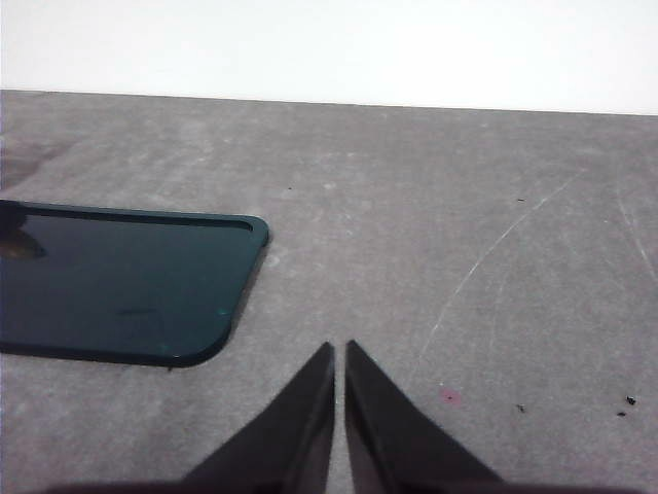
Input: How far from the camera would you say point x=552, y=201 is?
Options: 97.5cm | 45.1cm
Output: 45.1cm
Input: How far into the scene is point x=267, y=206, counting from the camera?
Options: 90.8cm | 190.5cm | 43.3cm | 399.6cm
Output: 43.3cm
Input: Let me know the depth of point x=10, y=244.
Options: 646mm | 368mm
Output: 368mm
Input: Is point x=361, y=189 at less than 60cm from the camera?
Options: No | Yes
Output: Yes
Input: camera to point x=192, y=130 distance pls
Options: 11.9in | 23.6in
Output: 23.6in
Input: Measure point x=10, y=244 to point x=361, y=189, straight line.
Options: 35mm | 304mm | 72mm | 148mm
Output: 304mm
